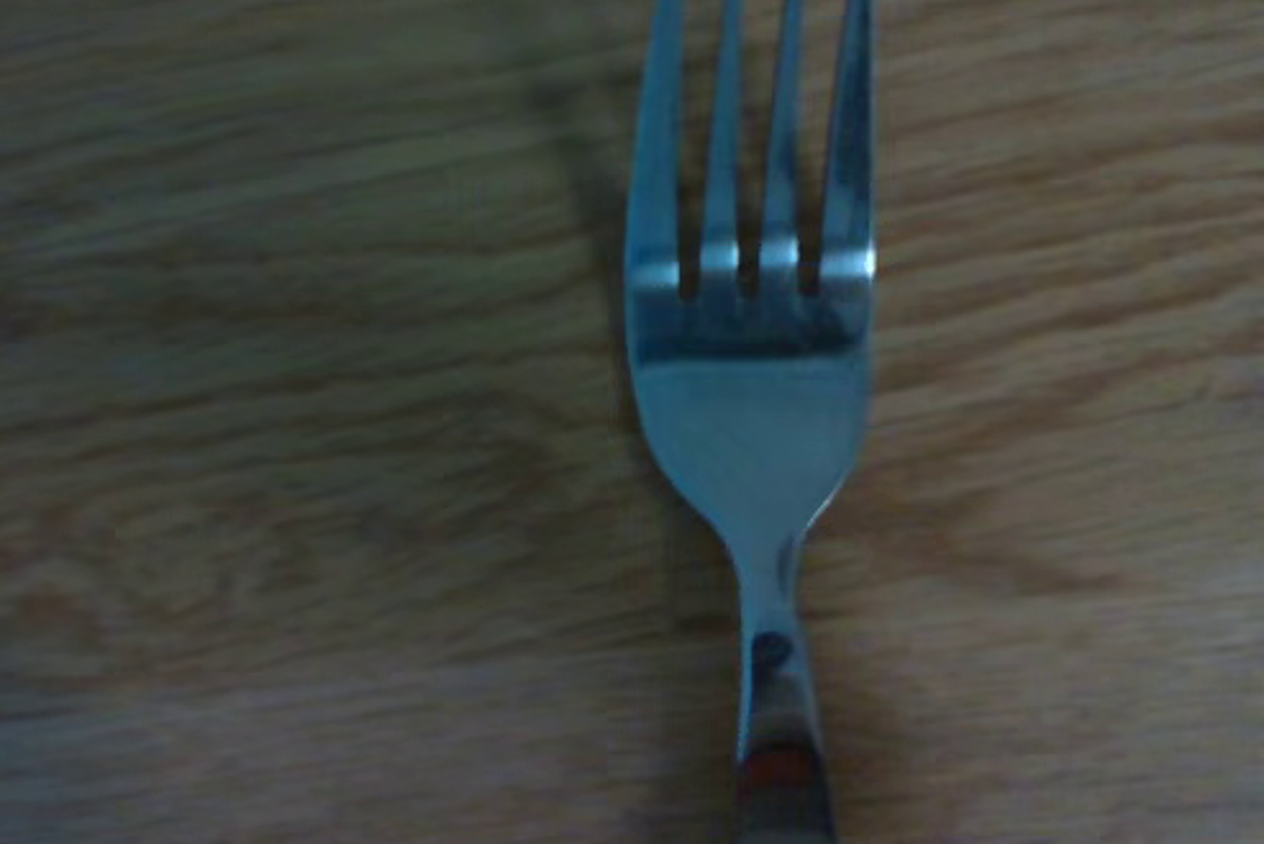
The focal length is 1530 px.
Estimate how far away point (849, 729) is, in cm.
17.0
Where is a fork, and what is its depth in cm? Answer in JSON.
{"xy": [752, 380], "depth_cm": 16.6}
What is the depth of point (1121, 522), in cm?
17.1
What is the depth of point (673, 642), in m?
0.171
